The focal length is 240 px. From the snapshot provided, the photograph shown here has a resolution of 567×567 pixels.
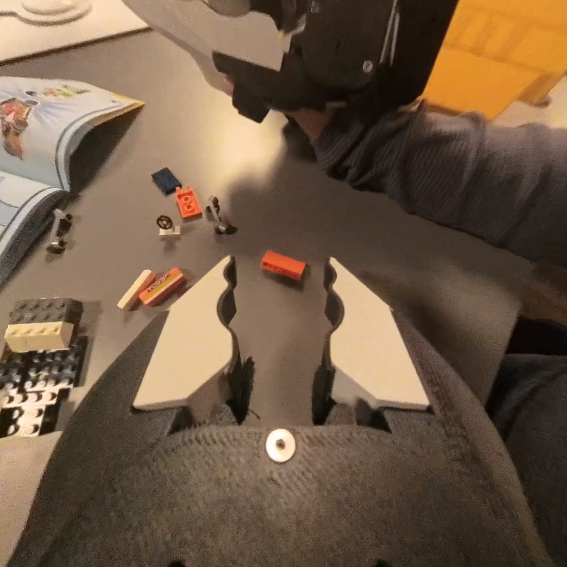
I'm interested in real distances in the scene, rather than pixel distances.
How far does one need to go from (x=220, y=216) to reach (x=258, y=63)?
10.4 centimetres

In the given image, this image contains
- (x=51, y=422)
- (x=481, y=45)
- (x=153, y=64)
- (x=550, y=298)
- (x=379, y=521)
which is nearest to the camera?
(x=379, y=521)

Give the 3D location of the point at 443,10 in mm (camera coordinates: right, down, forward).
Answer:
(70, -119, 104)

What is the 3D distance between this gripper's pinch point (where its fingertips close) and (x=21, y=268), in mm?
197

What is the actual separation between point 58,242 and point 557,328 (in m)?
0.525

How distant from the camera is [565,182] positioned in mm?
158

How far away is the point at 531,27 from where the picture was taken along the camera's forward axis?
0.637 ft

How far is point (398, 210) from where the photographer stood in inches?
8.50

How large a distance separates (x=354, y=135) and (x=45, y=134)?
0.240m

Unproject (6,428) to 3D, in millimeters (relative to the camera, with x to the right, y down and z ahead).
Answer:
(-162, 85, 139)

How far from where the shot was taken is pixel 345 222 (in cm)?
20.8

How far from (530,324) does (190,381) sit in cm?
40.9

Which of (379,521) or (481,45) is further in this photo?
(481,45)

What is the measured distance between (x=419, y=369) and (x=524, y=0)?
0.306 m

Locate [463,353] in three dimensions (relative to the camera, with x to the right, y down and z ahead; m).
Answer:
(0.131, 0.051, 0.173)

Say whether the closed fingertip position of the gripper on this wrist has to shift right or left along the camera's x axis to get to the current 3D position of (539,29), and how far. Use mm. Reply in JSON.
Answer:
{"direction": "right", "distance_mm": 208}

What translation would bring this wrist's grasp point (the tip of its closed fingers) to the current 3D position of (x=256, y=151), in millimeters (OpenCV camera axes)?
(-27, -114, 80)

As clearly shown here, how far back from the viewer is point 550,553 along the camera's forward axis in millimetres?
114

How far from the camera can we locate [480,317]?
7.22 inches

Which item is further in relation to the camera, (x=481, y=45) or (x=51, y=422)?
(x=481, y=45)

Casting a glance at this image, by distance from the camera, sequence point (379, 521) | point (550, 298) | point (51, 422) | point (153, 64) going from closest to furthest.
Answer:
point (379, 521) → point (51, 422) → point (153, 64) → point (550, 298)

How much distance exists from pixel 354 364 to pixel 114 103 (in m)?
0.312

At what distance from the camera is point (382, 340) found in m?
0.080

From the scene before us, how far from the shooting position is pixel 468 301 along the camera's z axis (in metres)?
0.188

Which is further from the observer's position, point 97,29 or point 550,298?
point 550,298

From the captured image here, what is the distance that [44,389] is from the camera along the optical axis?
0.148 metres

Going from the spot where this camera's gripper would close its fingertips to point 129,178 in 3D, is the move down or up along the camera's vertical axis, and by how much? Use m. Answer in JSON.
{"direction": "up", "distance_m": 0.079}
